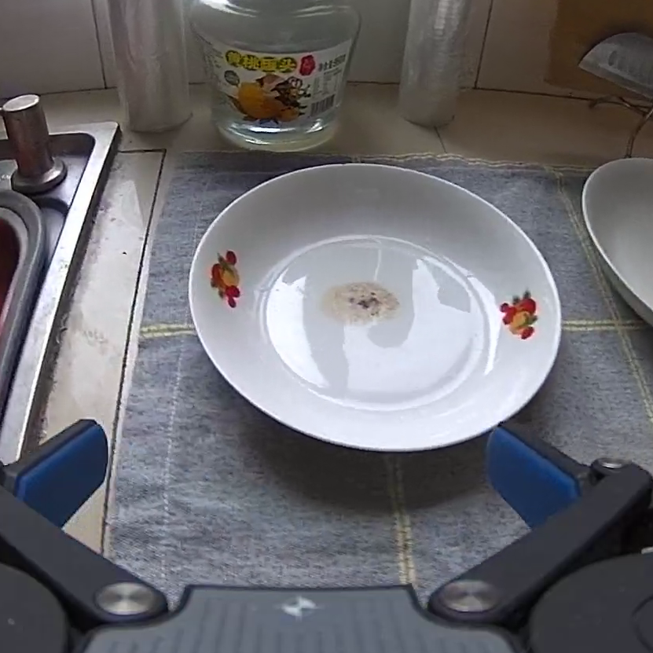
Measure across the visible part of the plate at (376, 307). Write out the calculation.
Physical span ~ 17.3 cm
Edges: (192, 261), (556, 352)
Span in the image = sqrt((556 - 192)**2 + (352 - 261)**2) = 375 px
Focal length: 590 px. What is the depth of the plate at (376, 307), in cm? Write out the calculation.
Depth = focal length * physical span / span in the image = 590 * 17.3 / 375 = 27.2 cm
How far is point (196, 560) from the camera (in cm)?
20.5
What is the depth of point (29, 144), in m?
0.354
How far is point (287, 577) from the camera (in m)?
0.204
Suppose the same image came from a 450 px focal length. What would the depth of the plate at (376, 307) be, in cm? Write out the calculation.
Depth = focal length * physical span / span in the image = 450 * 17.3 / 375 = 20.8 cm
